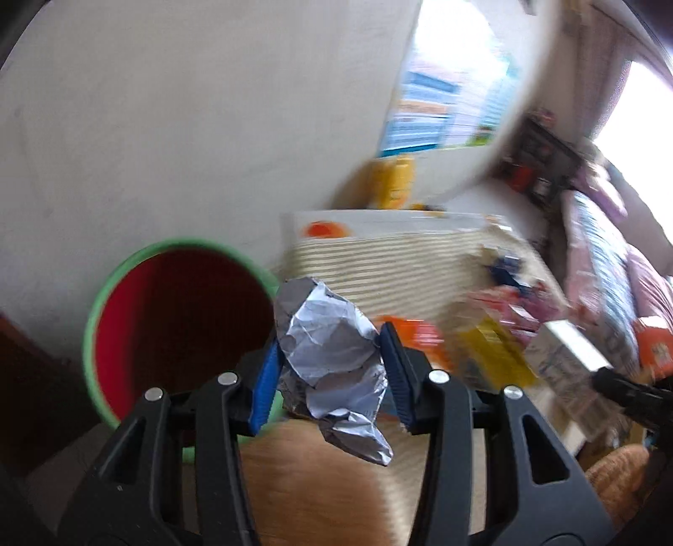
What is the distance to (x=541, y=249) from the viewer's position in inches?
48.77

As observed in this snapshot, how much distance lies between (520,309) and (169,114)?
0.559 metres

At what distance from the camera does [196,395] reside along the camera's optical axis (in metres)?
0.067

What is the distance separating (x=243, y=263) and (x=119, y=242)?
0.291 m

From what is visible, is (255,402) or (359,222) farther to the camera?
(359,222)

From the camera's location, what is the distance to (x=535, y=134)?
1.642m

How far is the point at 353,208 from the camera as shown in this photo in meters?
0.815

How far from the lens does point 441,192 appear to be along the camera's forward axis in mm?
1309

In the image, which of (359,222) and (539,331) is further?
(359,222)

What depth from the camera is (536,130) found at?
161.1 centimetres

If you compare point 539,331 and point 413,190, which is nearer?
point 539,331

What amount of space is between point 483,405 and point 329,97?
0.544 m

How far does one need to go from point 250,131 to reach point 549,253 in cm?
172.3

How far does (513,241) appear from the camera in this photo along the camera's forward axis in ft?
1.543

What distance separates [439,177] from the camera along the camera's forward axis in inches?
44.98

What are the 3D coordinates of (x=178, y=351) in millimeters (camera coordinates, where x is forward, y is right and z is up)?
(344, -249, -140)

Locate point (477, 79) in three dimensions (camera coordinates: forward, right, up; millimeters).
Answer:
(721, 575, 746)

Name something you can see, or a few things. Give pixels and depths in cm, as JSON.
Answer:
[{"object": "green bin", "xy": [168, 331], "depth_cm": 32.3}]
